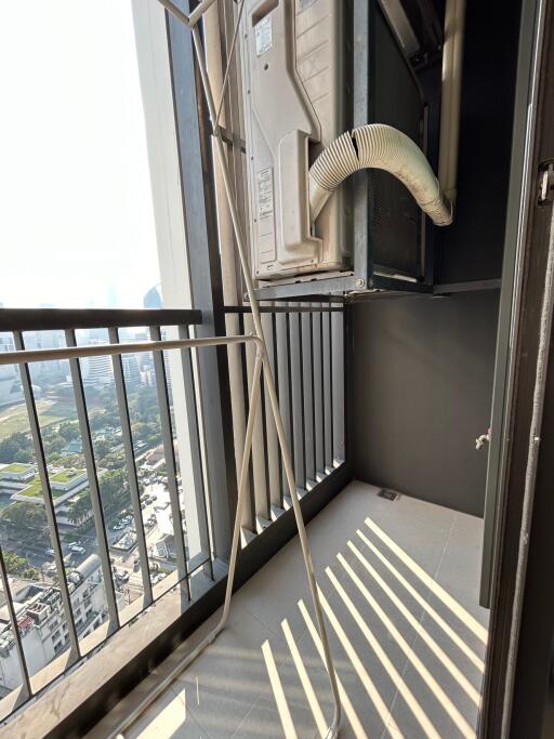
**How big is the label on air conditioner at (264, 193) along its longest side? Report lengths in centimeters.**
I make the label on air conditioner at (264, 193) about 14.1 centimeters.

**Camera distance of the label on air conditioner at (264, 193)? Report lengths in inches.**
It's 43.1 inches away.

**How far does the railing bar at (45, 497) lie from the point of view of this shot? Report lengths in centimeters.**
102.4 centimeters.

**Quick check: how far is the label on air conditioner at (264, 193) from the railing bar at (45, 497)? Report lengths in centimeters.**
Somewhere around 104.4 centimeters.

